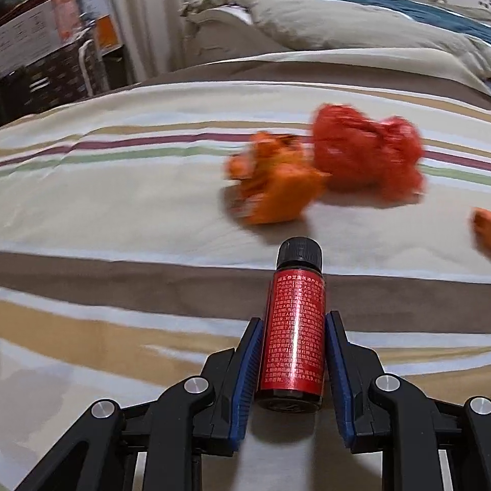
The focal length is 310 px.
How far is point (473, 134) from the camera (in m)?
0.25
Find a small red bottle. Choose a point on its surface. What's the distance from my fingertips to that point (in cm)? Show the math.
Where the fingertips would meet: pixel (290, 329), depth ≈ 13.1 cm
Small red bottle: pixel (290, 385), depth ≈ 9.0 cm
Ahead = object depth - fingertip depth = 9.0 - 13.1 = -4.1 cm
Right of the fingertips ≈ 0.0 cm
Down from the fingertips ≈ 0.8 cm
Straight-line distance = √(ahead² + right² + down²) = √((-4.1)² + 0.0² + 0.8²) = 4.2 cm
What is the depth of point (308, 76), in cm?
30.1
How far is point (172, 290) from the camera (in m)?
0.14
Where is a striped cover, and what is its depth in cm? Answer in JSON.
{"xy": [78, 263], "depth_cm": 14.7}
